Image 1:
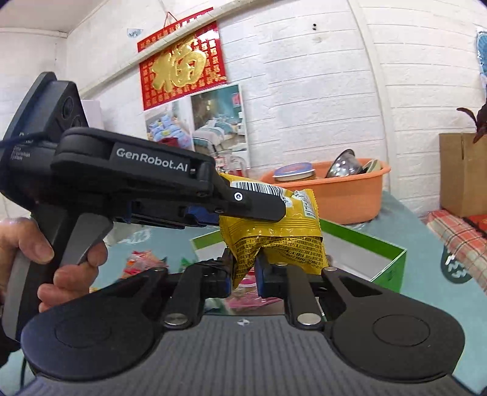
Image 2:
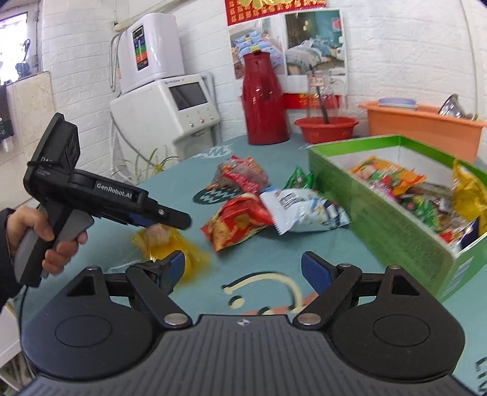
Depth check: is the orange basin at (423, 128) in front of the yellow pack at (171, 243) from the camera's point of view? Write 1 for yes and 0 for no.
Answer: 0
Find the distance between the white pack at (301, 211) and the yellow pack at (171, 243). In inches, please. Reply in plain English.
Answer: Straight-line distance, the white pack at (301, 211) to the yellow pack at (171, 243): 5.7 in.
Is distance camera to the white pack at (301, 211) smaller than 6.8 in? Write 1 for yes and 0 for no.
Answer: 0
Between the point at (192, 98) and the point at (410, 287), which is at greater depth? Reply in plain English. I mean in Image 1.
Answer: Between the point at (410, 287) and the point at (192, 98), the one that lies farther from the camera is the point at (192, 98).
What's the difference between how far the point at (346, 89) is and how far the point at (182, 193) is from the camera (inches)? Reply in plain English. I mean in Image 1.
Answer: From the camera, the point at (346, 89) is more distant than the point at (182, 193) by 19.0 in.
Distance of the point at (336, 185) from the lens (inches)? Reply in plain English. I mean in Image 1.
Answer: The image puts the point at (336, 185) at a depth of 16.8 in.
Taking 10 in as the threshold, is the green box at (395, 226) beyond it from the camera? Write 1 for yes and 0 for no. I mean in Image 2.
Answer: 0
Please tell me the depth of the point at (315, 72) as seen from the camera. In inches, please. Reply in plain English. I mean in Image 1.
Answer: The distance between the lens and the point at (315, 72) is 23.6 in.
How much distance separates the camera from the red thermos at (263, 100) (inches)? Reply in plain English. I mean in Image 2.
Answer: The camera is separated from the red thermos at (263, 100) by 24.4 in.
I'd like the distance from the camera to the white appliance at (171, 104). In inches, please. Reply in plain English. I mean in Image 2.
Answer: The distance between the lens and the white appliance at (171, 104) is 26.5 in.
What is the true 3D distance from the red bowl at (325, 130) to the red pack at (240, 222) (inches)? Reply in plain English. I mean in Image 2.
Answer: The estimated distance from the red pack at (240, 222) to the red bowl at (325, 130) is 15.6 in.
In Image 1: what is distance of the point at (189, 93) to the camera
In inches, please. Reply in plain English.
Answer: The range from the camera to the point at (189, 93) is 28.1 in.
